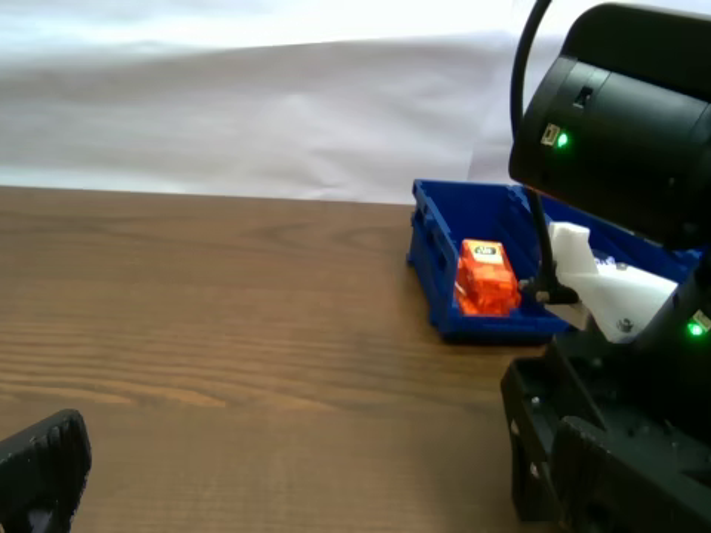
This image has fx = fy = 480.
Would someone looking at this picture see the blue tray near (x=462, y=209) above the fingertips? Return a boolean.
True.
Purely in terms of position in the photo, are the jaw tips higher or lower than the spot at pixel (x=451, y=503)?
The jaw tips are higher in the photo.
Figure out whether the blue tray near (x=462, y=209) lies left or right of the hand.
right
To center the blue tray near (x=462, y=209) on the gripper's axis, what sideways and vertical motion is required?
The gripper should go 5.1 inches right and 3.6 inches down.
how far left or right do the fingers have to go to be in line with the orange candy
My estimate is 5.0 inches right.
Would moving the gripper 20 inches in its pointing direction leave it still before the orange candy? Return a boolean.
false
